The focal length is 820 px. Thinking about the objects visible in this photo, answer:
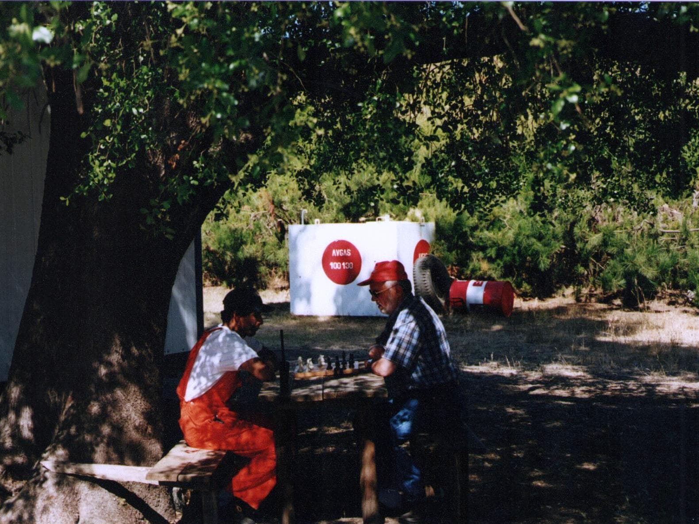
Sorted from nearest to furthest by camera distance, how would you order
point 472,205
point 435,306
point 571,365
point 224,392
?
point 224,392 < point 472,205 < point 571,365 < point 435,306

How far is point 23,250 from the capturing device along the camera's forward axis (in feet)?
24.7

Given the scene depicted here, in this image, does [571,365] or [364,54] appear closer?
[364,54]

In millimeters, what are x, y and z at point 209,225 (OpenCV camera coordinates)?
(-3498, -920, 20422)

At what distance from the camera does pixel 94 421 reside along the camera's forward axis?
511 cm

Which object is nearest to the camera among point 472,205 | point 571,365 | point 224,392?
point 224,392

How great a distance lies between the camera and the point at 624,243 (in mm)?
16866

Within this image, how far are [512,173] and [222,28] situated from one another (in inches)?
130

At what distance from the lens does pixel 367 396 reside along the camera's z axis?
4.72 metres

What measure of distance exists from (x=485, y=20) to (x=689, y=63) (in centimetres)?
157

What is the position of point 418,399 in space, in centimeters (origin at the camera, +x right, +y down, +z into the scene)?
(42, 84, 499)

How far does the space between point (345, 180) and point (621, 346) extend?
7.94 metres

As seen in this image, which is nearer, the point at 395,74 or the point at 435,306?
the point at 395,74

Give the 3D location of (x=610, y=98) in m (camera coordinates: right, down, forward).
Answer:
(1.97, -1.24, 6.19)

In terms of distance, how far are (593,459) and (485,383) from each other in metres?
3.48

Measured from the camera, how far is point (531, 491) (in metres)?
5.65

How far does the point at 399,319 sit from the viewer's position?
4.95 metres

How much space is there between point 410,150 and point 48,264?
2544 millimetres

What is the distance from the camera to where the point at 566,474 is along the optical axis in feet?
19.7

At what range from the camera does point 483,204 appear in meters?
7.85

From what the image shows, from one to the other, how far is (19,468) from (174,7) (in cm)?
363

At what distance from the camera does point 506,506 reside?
535 cm
